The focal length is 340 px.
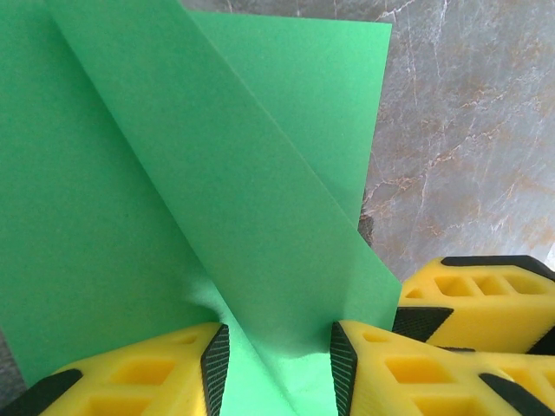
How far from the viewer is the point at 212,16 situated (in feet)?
0.199

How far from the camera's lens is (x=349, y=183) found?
0.106m

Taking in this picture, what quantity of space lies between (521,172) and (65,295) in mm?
281

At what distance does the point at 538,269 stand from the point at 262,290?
0.345 ft

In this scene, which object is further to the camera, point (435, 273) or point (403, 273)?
point (403, 273)

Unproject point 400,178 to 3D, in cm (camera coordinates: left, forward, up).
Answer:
(-4.7, 12.7, 1.1)

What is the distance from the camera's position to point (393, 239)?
14.2 centimetres

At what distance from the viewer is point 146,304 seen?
0.074 meters

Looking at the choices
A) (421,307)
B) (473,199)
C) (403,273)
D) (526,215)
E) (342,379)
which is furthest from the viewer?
(526,215)

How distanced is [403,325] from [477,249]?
0.159 meters

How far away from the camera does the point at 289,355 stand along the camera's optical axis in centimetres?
9.6

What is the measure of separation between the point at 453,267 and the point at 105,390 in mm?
115

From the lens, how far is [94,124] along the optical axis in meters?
0.055

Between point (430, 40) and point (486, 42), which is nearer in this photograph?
point (430, 40)

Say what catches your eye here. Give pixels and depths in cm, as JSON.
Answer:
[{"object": "green paper", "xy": [216, 173], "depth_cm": 6.3}]

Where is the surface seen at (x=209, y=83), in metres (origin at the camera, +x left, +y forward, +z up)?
(0.011, 0.057, 0.021)

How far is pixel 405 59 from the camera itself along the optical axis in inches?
4.04

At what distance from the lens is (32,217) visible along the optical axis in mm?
54
